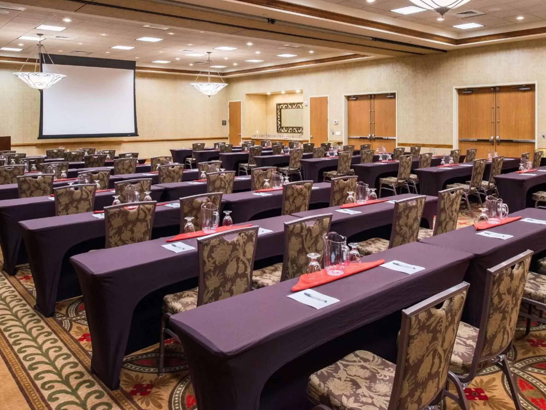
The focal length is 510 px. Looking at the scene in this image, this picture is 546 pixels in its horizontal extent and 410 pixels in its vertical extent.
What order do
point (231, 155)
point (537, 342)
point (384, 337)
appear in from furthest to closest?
1. point (231, 155)
2. point (537, 342)
3. point (384, 337)

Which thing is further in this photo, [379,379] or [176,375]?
[176,375]

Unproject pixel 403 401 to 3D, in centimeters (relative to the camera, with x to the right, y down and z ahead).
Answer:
(48, 73, 185)

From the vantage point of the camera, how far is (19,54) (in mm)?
16377

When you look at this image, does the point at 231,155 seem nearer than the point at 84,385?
No

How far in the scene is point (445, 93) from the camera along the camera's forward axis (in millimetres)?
13573

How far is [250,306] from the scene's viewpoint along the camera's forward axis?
2309mm

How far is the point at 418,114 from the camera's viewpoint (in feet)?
47.2

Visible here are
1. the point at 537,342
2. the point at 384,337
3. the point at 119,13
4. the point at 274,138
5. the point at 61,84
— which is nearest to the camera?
the point at 384,337

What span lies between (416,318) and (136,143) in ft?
62.9

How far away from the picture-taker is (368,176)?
9154 millimetres

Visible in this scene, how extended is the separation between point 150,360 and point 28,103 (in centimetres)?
1654

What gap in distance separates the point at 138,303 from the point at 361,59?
13752 mm

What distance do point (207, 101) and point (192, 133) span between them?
1.51m

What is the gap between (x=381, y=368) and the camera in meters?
2.31

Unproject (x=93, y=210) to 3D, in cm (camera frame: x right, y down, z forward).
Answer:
(-194, 6, 563)

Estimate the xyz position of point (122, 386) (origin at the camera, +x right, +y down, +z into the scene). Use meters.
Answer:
(-0.91, 1.10, 3.12)

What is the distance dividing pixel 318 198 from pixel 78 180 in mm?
2940

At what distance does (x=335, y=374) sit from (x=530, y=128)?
11.7 metres

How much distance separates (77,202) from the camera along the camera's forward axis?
5.27 m

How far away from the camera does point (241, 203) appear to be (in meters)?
5.32

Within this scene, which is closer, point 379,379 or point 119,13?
point 379,379

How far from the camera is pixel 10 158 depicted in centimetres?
1082
